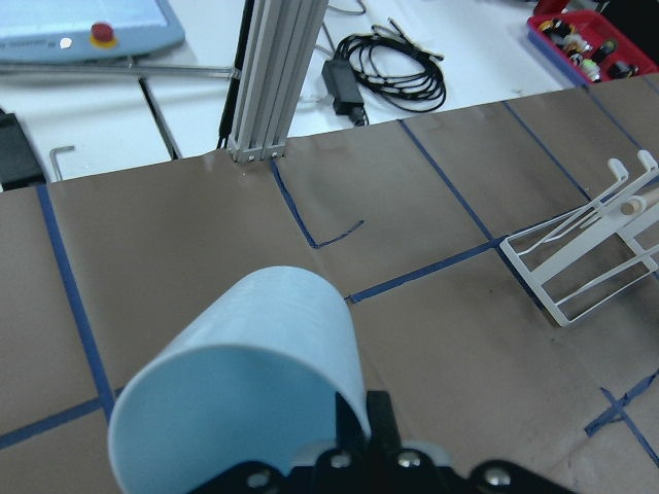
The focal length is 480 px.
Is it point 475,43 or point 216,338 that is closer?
point 216,338

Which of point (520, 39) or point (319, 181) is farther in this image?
point (520, 39)

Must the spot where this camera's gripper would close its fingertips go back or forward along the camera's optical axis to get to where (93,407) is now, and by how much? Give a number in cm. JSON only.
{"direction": "forward", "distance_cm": 23.6}

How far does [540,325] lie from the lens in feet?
1.93

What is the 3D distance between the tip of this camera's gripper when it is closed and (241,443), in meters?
0.05

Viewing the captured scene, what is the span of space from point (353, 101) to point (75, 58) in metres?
0.42

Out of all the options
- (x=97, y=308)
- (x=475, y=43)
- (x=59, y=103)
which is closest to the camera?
(x=97, y=308)

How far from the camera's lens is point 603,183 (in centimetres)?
79.9

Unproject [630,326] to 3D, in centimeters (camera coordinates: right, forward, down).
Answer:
(39.7, 63.4, 10.4)

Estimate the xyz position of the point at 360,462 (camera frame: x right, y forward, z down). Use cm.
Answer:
(0.7, 11.4, 5.1)

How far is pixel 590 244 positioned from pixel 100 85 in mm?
683

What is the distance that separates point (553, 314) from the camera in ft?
1.97

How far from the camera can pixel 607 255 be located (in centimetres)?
69.8

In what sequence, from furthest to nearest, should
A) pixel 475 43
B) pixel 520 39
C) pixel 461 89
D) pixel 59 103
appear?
pixel 520 39, pixel 475 43, pixel 461 89, pixel 59 103

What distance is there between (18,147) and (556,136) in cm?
81.4

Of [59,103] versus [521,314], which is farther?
[59,103]

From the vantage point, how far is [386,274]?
1.843 feet

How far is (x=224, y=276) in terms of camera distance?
49.9 cm

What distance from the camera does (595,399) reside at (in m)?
0.55

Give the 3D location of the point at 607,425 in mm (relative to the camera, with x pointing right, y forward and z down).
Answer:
(310, 536, 199)

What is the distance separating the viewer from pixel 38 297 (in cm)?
43.1

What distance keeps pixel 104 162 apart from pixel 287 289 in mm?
540

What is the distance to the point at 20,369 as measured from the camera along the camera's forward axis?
39.5cm

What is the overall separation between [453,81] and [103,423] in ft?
2.87

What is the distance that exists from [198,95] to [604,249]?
25.86 inches

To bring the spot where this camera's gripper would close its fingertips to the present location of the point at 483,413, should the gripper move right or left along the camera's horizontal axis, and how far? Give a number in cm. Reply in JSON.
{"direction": "right", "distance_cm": 14.6}

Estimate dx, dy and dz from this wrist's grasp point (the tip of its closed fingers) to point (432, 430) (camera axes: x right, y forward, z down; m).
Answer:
(0.087, 0.312, 0.122)
